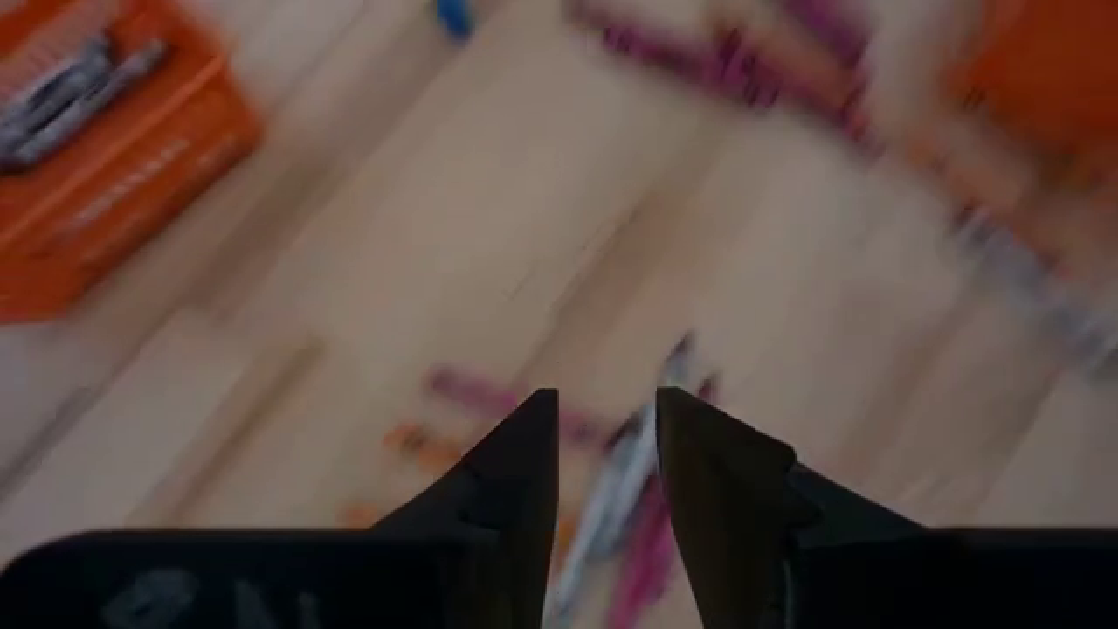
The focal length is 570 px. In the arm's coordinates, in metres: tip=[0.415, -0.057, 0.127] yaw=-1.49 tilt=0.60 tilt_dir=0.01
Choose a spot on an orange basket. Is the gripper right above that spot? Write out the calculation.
Orange basket: at (98, 198)
Going straight down, the gripper lands at: (575, 442)
Gap right in the picture ≈ -0.178 m
Gap up in the picture ≈ 0.087 m
Picture right, in the arm's axes = (cos(yaw), sin(yaw)) = (cos(-1.49), sin(-1.49)) = (0.081, -0.997)
Picture up, in the arm's axes = (-sin(yaw), cos(yaw)) = (0.997, 0.081)
Move = gap right × picture right + gap up × picture up = -0.178 × (0.081, -0.997) + 0.087 × (0.997, 0.081) = (0.072, 0.185) m
New position = tip + move = (0.415, -0.057) + (0.072, 0.185) = (0.487, 0.128) m
Length of the move = √(0.072² + 0.185²) = 0.199 m
Lined up (within 0.02 m)? 0.199 ≥ 0.02, so no
